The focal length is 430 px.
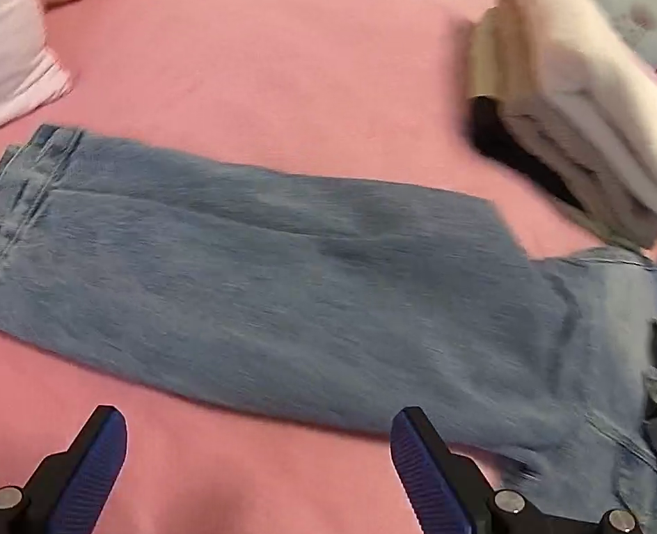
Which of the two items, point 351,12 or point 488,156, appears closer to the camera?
point 488,156

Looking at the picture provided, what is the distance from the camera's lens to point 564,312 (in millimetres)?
274

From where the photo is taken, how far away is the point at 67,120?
10.69 inches

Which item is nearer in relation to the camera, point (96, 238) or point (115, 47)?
point (96, 238)

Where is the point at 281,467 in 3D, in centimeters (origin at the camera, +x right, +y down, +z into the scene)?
(-2.2, 10.4, 20.4)

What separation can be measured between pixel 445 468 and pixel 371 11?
54.5cm

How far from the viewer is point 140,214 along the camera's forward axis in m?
0.240

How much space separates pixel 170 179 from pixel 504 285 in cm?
22.5

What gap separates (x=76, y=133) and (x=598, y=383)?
0.429 metres

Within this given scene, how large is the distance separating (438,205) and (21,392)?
0.915ft

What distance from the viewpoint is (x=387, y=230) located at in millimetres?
267

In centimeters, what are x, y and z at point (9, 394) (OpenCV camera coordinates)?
(-16.7, 6.6, 17.3)

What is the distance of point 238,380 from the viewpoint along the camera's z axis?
20.8cm

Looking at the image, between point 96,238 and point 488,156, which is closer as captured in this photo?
point 96,238

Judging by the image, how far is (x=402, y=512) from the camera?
0.209 meters

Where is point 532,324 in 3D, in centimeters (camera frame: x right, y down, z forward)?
(13.6, 3.5, 26.0)

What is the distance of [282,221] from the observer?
0.854 ft

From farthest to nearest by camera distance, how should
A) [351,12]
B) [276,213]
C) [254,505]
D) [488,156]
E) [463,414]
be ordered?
[351,12] > [488,156] > [276,213] > [463,414] > [254,505]

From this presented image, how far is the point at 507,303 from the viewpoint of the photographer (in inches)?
10.27

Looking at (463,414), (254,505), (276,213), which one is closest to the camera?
(254,505)

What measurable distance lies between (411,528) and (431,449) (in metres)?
0.156

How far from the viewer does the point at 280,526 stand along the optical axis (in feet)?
0.619

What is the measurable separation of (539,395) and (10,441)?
0.315 m
